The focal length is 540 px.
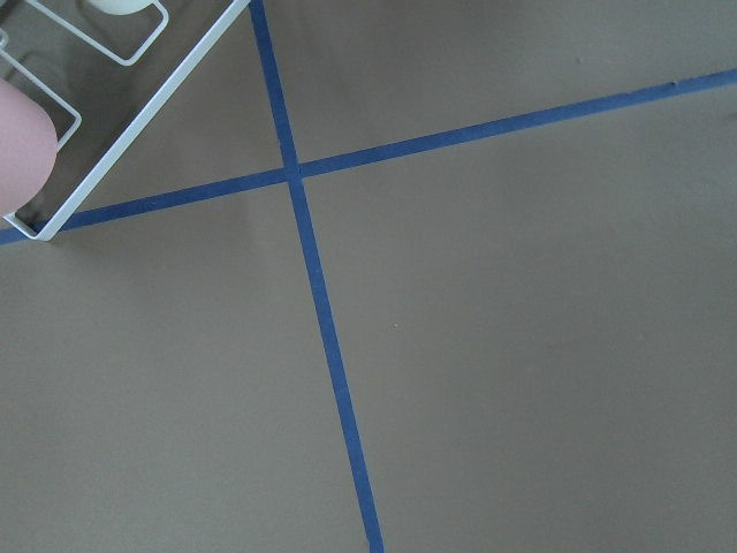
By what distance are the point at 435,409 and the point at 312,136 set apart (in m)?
0.200

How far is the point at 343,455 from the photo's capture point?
0.357 metres

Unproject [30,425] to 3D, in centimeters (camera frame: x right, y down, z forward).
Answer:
(-22.4, 9.7, 35.3)

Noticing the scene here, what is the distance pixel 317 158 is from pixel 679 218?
9.78 inches

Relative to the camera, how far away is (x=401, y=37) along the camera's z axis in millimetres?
361

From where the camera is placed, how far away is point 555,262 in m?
0.360

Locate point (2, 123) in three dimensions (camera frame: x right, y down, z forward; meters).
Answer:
(-0.180, -0.077, 0.262)

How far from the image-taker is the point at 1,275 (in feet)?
1.162

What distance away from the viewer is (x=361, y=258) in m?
0.359

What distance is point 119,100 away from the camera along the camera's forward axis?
14.00 inches

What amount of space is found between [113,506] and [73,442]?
0.163ft

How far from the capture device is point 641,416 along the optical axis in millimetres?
360

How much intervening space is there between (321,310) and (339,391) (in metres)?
0.055

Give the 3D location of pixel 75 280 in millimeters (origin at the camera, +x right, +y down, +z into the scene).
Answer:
(-195, 1, 355)

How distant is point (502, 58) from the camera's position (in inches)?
14.23

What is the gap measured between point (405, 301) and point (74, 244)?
8.80 inches

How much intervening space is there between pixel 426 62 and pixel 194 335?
24.0cm

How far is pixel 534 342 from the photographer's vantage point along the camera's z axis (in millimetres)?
360
